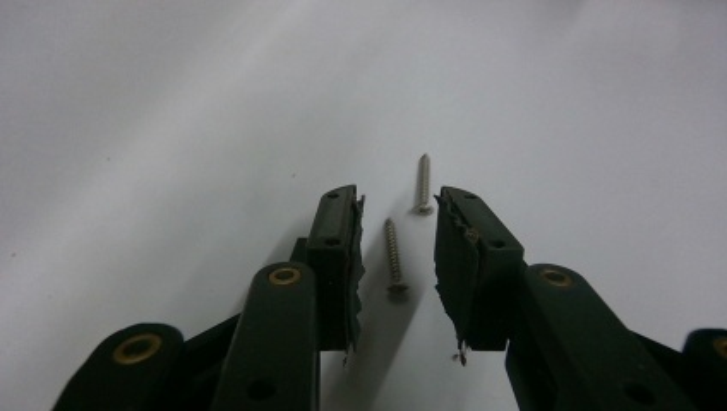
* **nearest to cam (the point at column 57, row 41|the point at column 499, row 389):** point at column 499, row 389
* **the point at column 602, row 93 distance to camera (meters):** 0.16
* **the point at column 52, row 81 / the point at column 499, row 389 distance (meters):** 0.19
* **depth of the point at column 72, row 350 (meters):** 0.10
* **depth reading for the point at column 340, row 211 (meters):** 0.09
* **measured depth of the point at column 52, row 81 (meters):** 0.13
